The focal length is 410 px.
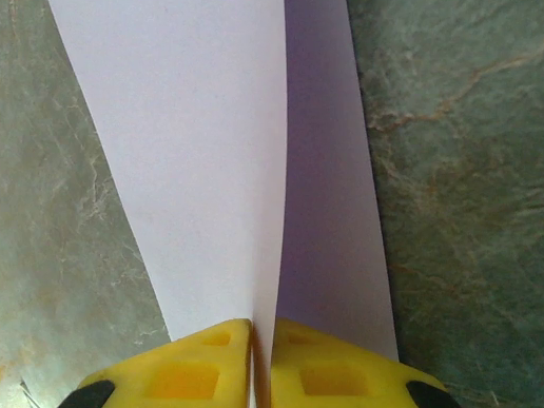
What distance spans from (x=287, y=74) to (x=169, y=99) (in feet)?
0.133

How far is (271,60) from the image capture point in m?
0.077

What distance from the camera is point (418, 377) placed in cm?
6.8

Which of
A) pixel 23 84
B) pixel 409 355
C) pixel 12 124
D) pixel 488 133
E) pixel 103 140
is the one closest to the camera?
pixel 488 133

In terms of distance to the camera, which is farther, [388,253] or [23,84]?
[23,84]

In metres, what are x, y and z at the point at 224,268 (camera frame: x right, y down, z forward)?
(-0.013, 0.018, 0.116)

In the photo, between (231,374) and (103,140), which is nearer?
(231,374)

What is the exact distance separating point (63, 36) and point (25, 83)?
52 mm

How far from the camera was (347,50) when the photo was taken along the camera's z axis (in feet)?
0.218

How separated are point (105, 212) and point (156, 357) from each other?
0.333 ft

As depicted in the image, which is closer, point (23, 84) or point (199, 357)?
point (199, 357)

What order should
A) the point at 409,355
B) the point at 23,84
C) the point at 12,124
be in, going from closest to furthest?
the point at 409,355 → the point at 23,84 → the point at 12,124

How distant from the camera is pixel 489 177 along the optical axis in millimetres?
61

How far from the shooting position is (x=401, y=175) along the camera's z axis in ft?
0.231

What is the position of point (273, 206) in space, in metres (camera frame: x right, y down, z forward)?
(0.000, 0.000, 0.092)

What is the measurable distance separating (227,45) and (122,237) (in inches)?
3.98

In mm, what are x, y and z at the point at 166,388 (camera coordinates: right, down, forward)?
(-18, 32, 72)

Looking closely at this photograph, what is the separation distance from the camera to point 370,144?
0.072 m

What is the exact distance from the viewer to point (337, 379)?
0.074 metres

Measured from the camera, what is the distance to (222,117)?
92 mm

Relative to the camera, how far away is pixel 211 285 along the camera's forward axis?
0.125m

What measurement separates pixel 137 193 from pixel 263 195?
5.9cm
